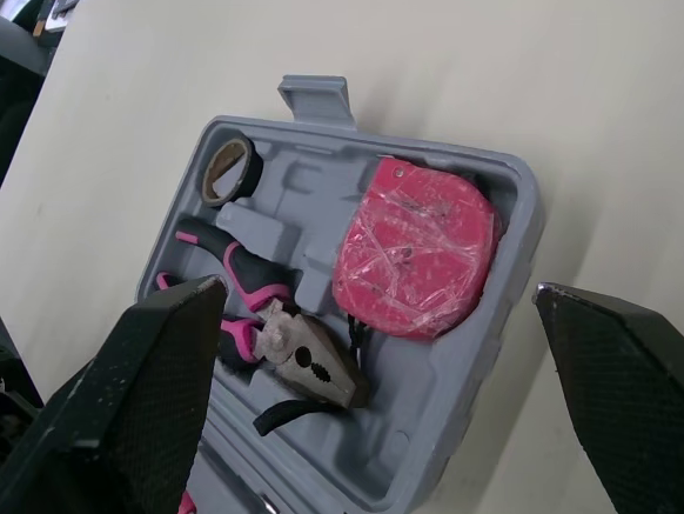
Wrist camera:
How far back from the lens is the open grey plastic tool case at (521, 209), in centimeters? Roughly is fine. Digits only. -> 13
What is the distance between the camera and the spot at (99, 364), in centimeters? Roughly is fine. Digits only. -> 6
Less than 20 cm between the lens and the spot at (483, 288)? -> Yes.
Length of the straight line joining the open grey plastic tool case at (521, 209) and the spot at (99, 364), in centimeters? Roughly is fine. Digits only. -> 11
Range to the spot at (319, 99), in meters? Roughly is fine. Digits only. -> 0.19
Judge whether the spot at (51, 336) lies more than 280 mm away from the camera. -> Yes.
